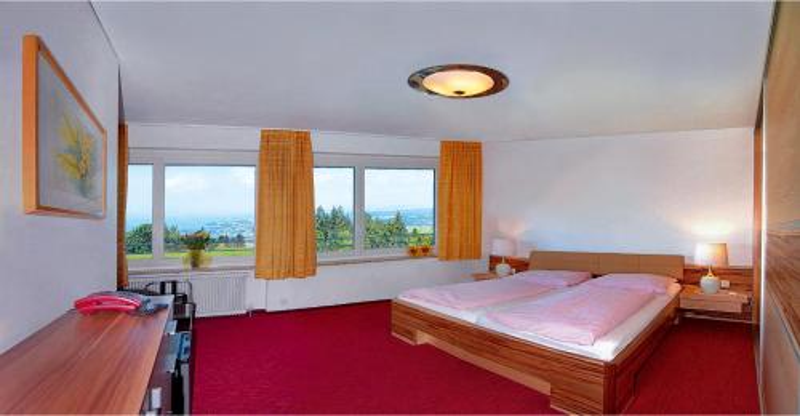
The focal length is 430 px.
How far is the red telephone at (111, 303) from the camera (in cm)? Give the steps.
Opposite edges: (73, 303), (149, 301)
Physical size across the line of sight ≈ 30.2 cm
Size in pixels = √((149 − 73)² + (303 − 301)²) = 76 px
Depth = focal length × physical size ÷ size in pixels = 430 × 30.2 ÷ 76 = 170.9 cm
